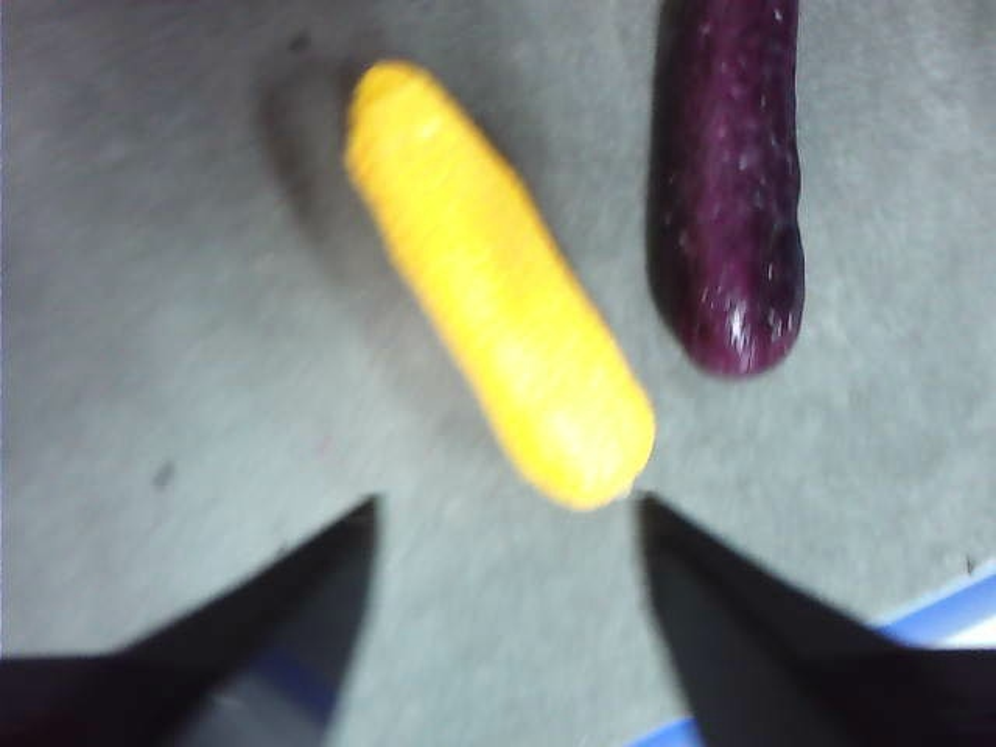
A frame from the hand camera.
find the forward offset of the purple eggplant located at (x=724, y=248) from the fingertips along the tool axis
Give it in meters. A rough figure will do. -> 0.09 meters or so.
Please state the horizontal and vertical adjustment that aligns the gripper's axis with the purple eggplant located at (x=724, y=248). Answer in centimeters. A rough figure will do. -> Move the gripper 6 centimeters to the right and 3 centimeters up.
